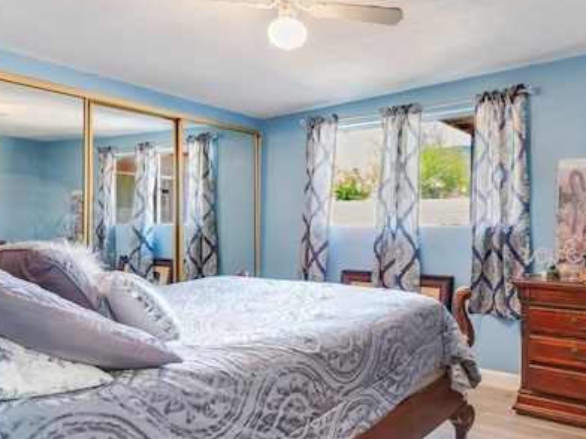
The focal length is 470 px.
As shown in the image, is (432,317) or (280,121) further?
(280,121)

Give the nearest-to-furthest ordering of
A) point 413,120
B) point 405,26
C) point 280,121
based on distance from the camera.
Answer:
point 405,26
point 413,120
point 280,121

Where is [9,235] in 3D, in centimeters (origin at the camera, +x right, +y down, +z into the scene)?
(-191, 12, 357)

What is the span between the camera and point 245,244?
5.10 metres

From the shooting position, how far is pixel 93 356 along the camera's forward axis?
1158 mm

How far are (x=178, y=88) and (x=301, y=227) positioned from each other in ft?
5.60

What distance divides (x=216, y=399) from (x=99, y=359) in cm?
30

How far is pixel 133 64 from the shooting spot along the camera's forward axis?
3.69m

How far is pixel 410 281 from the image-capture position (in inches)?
153

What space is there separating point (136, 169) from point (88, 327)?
11.0 ft

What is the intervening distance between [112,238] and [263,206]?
1.63m

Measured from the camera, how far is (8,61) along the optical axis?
3.50 metres

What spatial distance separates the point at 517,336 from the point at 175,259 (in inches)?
122

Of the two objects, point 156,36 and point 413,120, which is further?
point 413,120

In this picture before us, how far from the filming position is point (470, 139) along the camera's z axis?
3798 mm

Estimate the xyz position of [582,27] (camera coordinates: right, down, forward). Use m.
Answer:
(1.75, -1.17, 2.66)

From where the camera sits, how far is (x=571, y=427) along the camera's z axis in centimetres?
267

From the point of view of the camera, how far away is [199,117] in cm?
475

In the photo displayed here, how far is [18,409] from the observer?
3.25ft

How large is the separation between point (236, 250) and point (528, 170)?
9.69 ft

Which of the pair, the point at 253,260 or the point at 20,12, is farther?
the point at 253,260

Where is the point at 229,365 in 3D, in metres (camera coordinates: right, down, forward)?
(-0.17, 0.41, 1.34)

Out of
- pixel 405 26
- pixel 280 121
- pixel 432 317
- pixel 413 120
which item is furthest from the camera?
pixel 280 121
